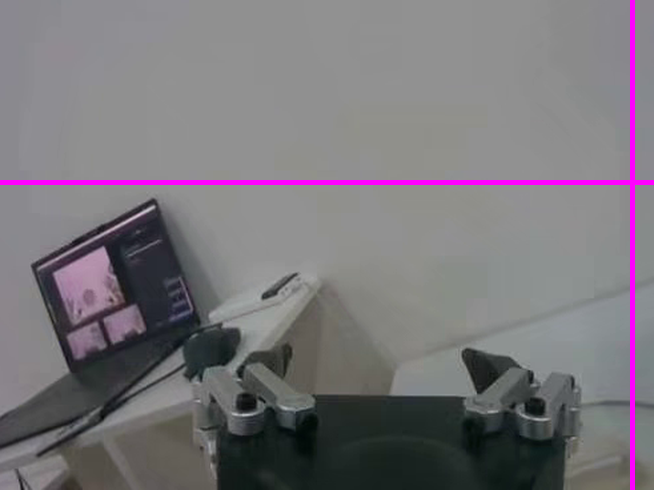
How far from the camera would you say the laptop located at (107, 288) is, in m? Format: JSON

{"result_m": 0.905}

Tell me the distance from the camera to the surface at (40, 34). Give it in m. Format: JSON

{"result_m": 0.830}

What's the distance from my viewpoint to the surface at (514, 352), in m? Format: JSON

{"result_m": 0.635}

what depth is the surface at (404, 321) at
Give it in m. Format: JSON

{"result_m": 0.763}

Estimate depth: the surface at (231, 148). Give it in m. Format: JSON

{"result_m": 0.777}

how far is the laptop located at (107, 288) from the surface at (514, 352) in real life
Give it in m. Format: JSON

{"result_m": 0.771}

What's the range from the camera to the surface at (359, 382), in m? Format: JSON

{"result_m": 0.822}

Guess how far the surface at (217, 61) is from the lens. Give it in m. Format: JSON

{"result_m": 0.743}

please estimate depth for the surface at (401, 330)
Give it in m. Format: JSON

{"result_m": 0.769}

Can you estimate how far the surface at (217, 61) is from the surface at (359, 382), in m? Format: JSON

{"result_m": 0.619}

